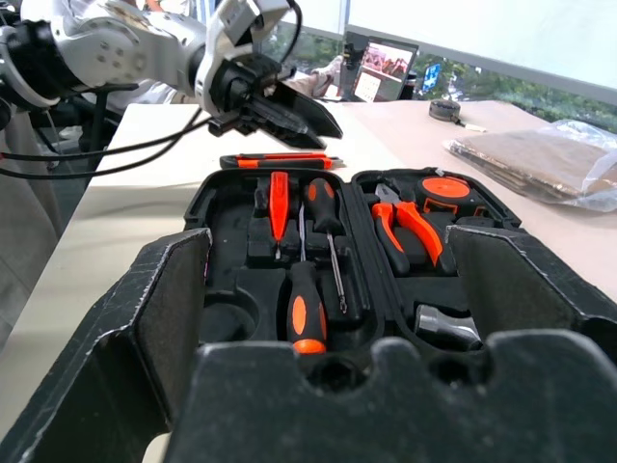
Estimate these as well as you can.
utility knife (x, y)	(280, 159)
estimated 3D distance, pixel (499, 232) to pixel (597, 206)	443 millimeters
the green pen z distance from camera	Green pen not found
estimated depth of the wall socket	Not found
